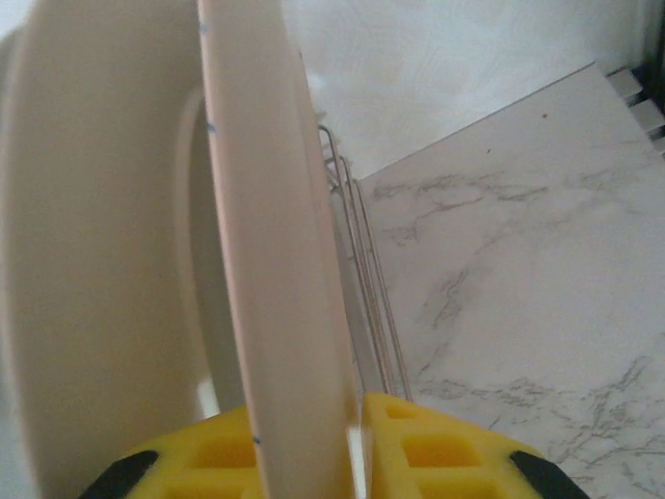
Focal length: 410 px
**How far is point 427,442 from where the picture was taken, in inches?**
2.7 inches

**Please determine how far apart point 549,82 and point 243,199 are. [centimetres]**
29.6 centimetres

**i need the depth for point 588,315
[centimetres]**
22.2 centimetres

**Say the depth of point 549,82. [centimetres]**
27.7 centimetres

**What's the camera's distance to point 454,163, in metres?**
0.297 metres

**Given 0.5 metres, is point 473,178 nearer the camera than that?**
yes

